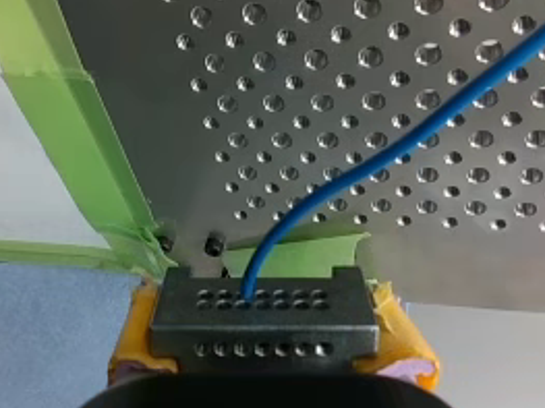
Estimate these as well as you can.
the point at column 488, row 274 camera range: 31.9 cm
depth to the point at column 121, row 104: 28.0 cm
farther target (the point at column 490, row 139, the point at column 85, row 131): The point at column 85, row 131
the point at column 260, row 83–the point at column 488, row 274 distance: 15.6 cm
